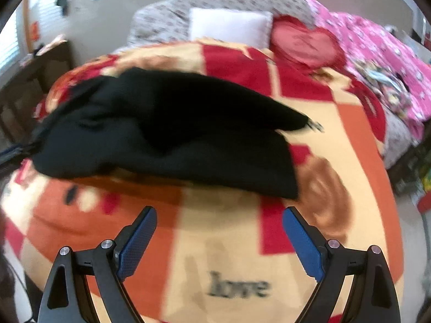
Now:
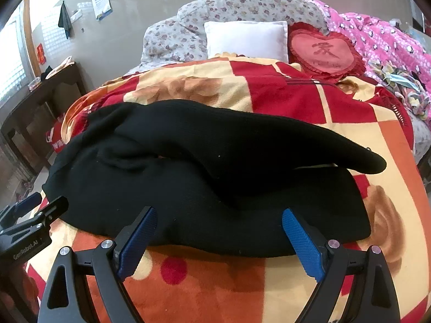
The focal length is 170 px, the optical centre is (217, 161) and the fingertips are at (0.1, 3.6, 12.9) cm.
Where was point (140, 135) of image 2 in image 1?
[109, 100]
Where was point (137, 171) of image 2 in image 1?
[99, 128]
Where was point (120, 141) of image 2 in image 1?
[93, 106]
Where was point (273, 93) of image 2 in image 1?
[226, 68]
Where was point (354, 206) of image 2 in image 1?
[280, 166]
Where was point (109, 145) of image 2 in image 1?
[83, 110]
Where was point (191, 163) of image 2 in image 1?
[136, 118]
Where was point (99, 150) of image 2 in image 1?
[75, 115]
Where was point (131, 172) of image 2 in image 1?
[95, 129]
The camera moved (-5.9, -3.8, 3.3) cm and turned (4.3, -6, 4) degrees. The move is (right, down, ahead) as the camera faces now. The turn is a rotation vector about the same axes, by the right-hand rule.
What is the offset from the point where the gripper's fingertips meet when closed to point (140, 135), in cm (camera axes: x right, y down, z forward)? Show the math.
Same point in image 1: (109, 100)
Lens distortion: too large to triangulate
Depth by eye ≈ 21.1 cm
Right of the camera ≈ -10.3 cm
Down from the camera ≈ -3.6 cm
Offset = (right, down, depth) - fingertips = (-10.3, -3.6, 21.1) - (0.1, 3.6, 12.9) = (-10.4, -7.2, 8.2) cm
Would the fingertips close on that exact spot? no
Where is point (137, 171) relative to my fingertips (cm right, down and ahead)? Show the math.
Same point in image 1: (99, 128)
Lens distortion: too large to triangulate
Depth by eye ≈ 21.4 cm
Right of the camera ≈ -10.9 cm
Down from the camera ≈ 1.3 cm
Offset = (right, down, depth) - fingertips = (-10.9, 1.3, 21.4) - (0.1, 3.6, 12.9) = (-11.0, -2.3, 8.5) cm
Would the fingertips close on that exact spot? no
